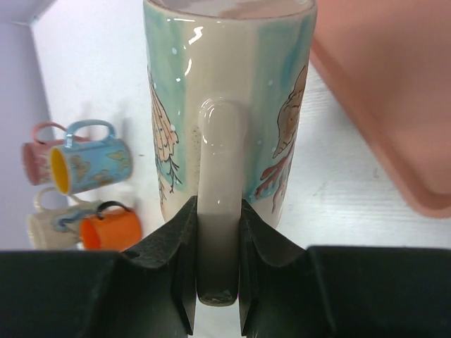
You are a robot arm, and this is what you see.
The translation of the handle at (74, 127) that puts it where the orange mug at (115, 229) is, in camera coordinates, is 45 mm right, 177 mm down and 55 mm forward.
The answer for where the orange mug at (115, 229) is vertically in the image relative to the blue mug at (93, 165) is down.
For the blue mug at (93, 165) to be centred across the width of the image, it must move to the right.
